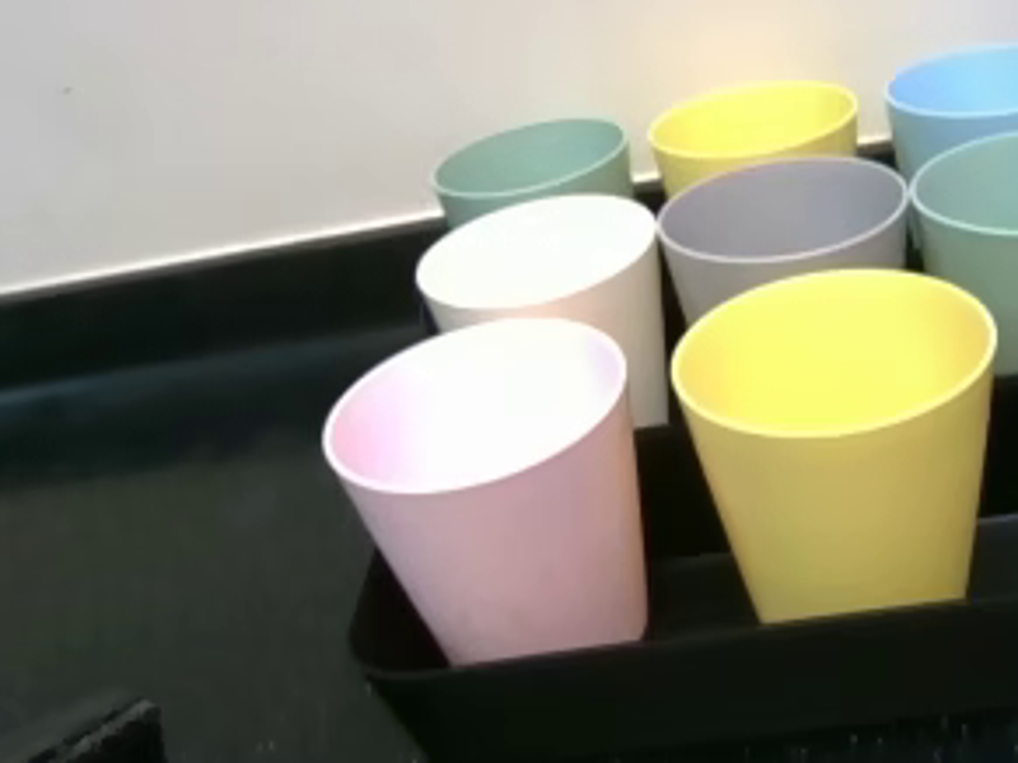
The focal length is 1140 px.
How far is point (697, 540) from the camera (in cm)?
35.2
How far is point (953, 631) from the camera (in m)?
0.262
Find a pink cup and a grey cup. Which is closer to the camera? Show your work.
Pink cup: at (481, 428), depth ≈ 31.4 cm
Grey cup: at (785, 218), depth ≈ 39.6 cm
Comparison: 31.4 < 39.6
Closer: pink cup
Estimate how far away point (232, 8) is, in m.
0.491
